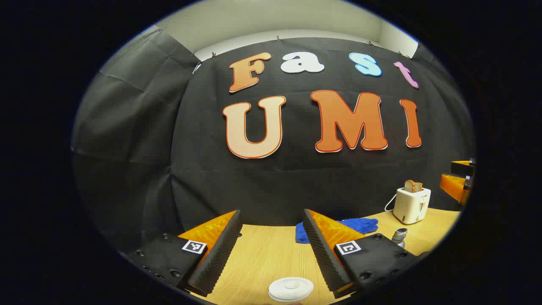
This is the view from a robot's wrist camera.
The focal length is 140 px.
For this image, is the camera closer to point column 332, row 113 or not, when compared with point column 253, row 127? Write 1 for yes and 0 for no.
1
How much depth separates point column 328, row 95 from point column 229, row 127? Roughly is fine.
10 centimetres
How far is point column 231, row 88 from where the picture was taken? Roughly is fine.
63 centimetres
